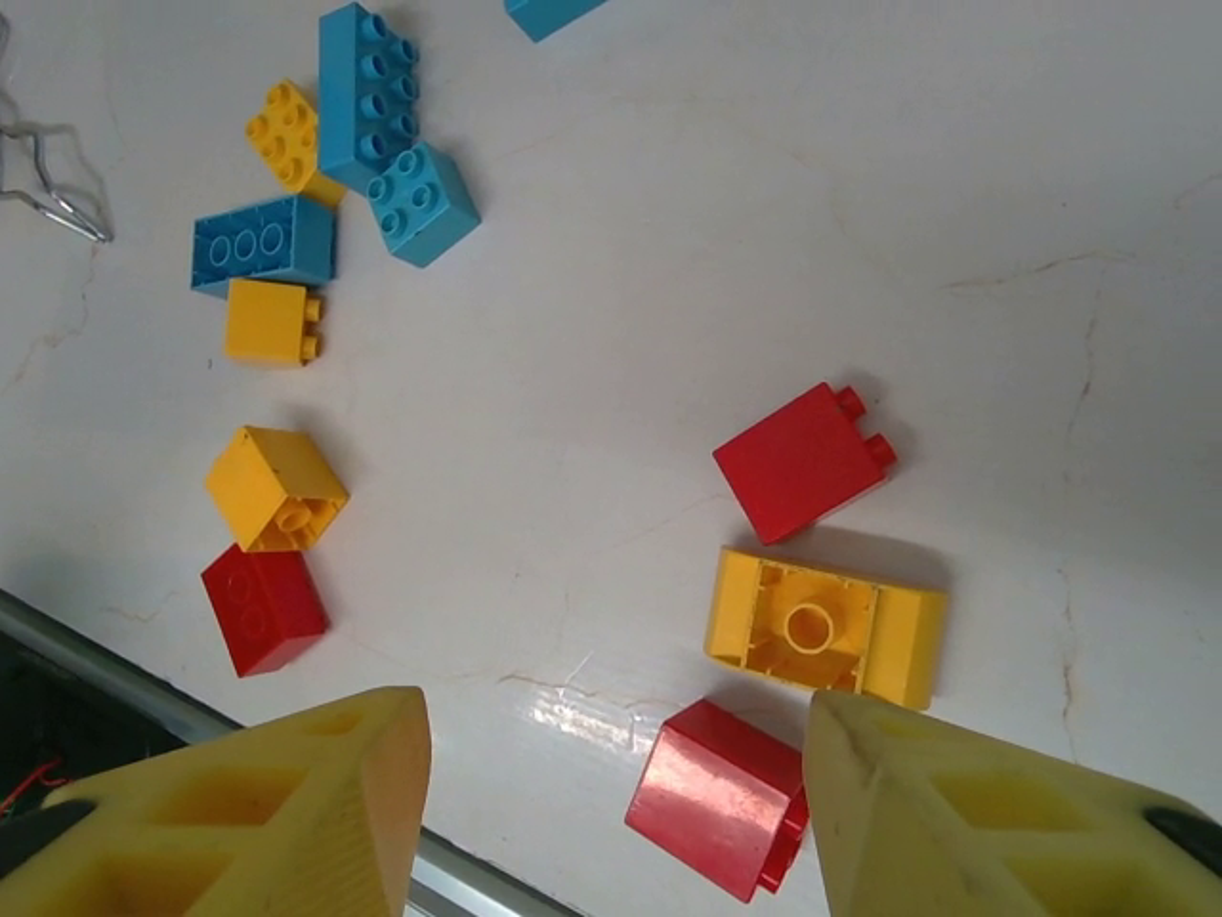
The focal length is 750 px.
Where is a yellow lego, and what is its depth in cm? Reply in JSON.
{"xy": [787, 621], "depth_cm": 20.0}
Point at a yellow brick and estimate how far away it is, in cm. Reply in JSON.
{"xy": [281, 132], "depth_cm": 30.9}
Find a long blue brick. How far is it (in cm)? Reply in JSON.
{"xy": [367, 85], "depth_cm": 28.1}
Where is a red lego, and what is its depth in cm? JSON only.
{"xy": [718, 801], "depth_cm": 19.4}
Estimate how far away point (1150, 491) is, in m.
0.184
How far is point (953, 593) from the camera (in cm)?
20.2
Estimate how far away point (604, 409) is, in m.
0.254
